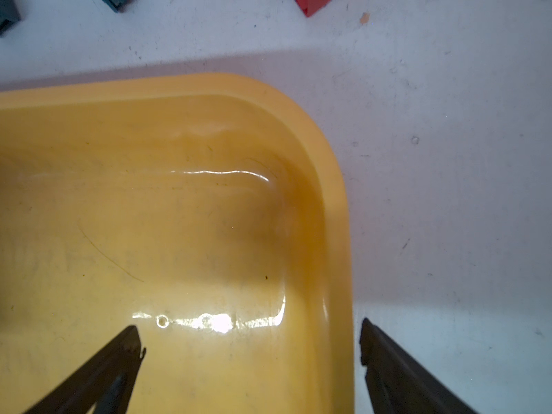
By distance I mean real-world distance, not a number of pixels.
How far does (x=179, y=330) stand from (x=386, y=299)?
0.463ft

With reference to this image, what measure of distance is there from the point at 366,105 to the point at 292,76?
0.166ft

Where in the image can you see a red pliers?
(315, 8)

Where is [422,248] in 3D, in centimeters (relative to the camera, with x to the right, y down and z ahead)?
(8.8, 2.3, 15.0)

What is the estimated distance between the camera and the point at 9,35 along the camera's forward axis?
169 mm

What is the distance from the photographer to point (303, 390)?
0.152 meters

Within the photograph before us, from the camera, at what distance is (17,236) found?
0.168 m

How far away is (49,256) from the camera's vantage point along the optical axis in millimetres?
166

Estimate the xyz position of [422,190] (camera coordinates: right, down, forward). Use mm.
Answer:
(88, -9, 150)

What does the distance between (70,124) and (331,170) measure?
129 mm

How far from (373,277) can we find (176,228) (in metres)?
0.134

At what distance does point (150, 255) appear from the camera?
161 millimetres

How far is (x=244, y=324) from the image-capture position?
0.519 ft

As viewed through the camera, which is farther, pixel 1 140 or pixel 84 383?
pixel 1 140

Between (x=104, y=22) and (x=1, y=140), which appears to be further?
(x=104, y=22)

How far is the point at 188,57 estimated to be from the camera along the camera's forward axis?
160 mm

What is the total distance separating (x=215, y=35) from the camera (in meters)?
0.158
